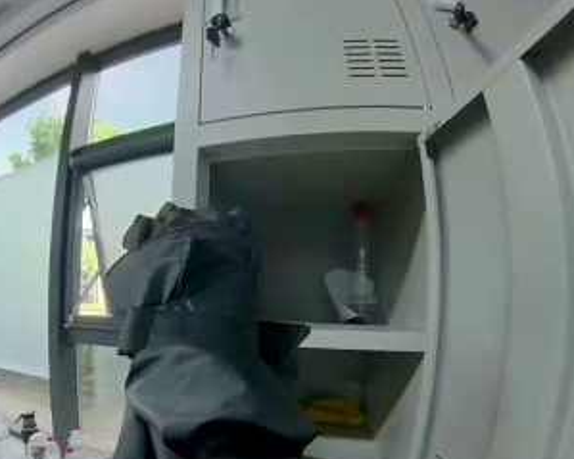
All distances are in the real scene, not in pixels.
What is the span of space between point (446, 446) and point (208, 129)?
41.1 cm

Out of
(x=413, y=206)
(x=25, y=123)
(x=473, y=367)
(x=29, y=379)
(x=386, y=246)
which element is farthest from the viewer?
(x=25, y=123)

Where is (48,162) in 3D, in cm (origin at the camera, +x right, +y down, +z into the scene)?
(-124.1, -44.5, 126.7)

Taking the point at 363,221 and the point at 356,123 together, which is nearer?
the point at 356,123

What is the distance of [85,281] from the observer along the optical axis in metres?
1.149

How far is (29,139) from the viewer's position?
1.339 meters

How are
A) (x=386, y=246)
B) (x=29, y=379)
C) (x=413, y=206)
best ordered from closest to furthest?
(x=413, y=206)
(x=386, y=246)
(x=29, y=379)

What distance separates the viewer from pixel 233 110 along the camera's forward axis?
0.339 metres

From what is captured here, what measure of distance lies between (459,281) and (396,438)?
9.86 inches

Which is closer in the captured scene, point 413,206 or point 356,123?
point 356,123

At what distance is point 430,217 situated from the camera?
292 millimetres

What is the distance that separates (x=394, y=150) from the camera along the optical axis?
0.341 meters

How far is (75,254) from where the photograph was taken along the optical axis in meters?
1.135

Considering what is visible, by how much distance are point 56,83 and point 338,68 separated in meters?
1.902

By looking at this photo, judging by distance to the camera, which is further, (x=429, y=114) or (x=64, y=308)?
(x=64, y=308)

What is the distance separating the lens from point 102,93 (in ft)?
4.467

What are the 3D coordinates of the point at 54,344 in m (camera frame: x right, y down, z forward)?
(-1.012, 0.471, 0.935)

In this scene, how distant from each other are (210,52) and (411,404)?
0.509 meters

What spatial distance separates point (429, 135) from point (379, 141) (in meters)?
0.053

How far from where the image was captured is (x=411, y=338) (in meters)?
0.316

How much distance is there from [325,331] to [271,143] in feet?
0.719

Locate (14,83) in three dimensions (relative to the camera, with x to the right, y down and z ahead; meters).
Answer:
(-1.616, -1.076, 1.328)

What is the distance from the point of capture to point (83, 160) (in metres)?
1.185
